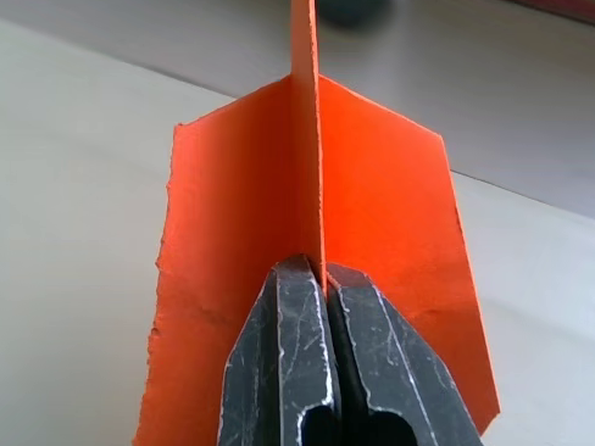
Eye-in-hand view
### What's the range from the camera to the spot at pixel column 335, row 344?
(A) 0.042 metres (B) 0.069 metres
(B) 0.069 metres

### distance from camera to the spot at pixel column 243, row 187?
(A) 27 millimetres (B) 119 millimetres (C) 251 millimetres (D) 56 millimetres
(B) 119 millimetres

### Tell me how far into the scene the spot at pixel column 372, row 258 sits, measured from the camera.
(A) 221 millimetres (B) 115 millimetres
(B) 115 millimetres

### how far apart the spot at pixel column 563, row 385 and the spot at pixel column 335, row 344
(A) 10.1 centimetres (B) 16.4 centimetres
(A) 10.1 centimetres

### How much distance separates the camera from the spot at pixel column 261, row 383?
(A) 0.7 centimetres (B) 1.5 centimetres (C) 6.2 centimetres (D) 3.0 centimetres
(C) 6.2 centimetres

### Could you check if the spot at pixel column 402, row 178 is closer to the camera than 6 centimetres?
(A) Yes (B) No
(B) No

